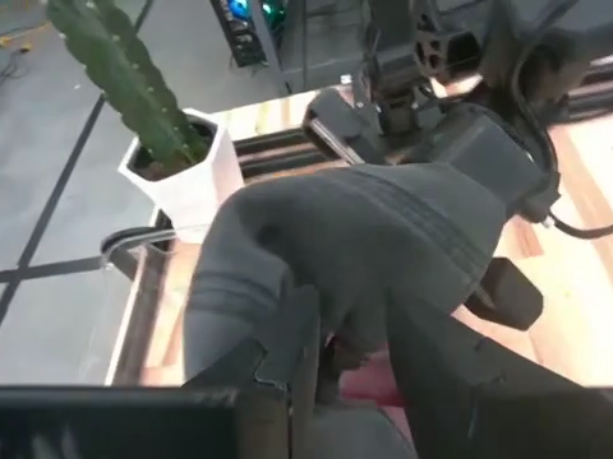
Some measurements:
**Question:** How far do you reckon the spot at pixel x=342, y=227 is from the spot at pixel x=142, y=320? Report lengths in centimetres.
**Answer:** 47

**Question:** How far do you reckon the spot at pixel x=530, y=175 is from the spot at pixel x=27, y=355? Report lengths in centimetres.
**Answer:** 198

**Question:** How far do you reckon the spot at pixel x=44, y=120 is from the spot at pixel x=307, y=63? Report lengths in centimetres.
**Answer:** 187

